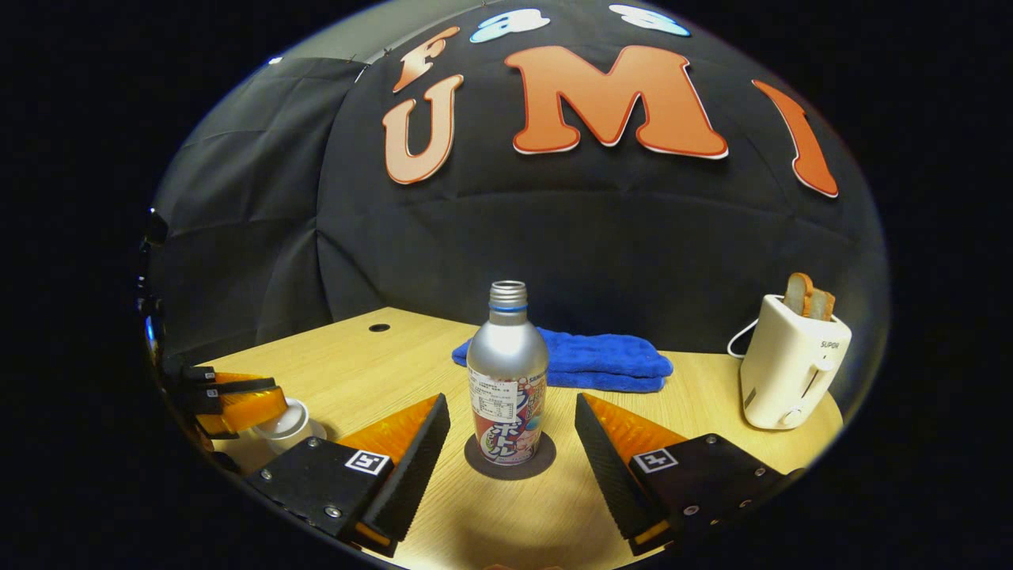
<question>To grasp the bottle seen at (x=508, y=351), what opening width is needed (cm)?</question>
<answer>4.9 centimetres</answer>
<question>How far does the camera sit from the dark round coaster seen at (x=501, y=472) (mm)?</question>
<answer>164 millimetres</answer>
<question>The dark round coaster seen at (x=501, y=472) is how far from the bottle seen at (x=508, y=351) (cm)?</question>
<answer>13.7 centimetres</answer>
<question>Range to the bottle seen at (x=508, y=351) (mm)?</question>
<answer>144 millimetres</answer>
